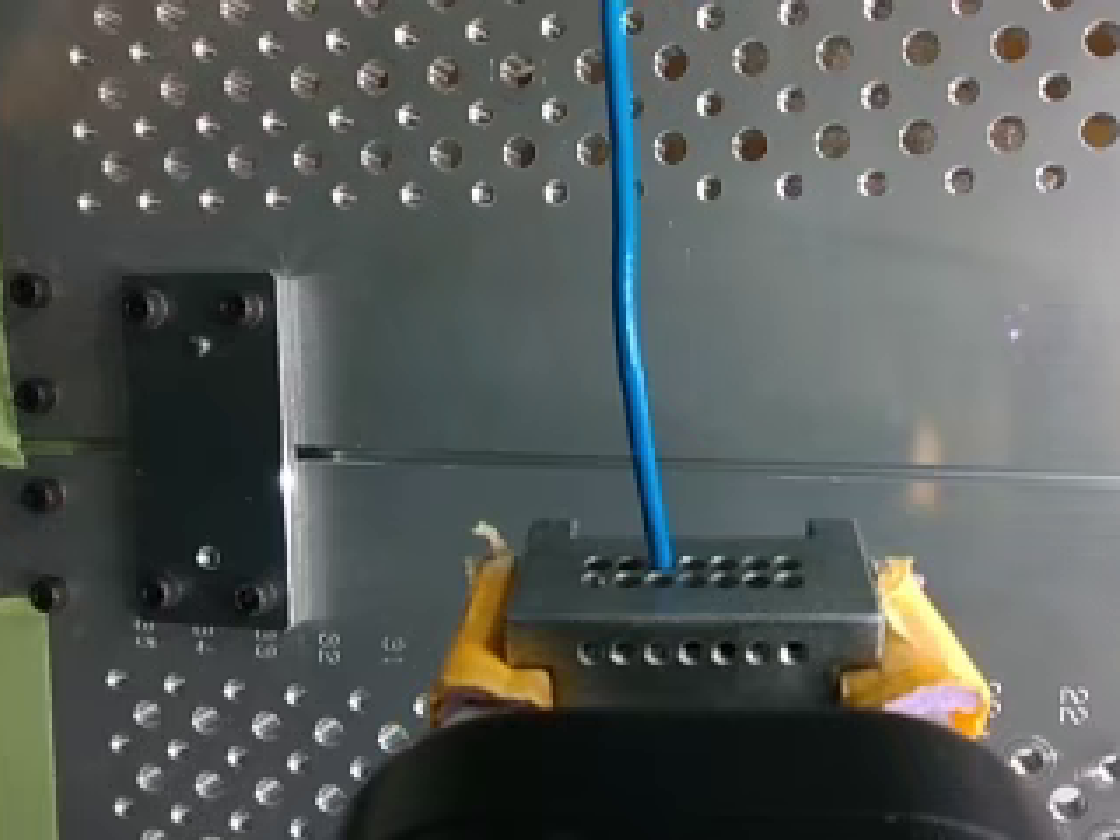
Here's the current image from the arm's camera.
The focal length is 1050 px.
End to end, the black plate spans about ten centimetres.
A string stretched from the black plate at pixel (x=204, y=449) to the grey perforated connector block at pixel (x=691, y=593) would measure twenty-three centimetres.
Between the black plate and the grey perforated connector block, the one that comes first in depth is the grey perforated connector block.
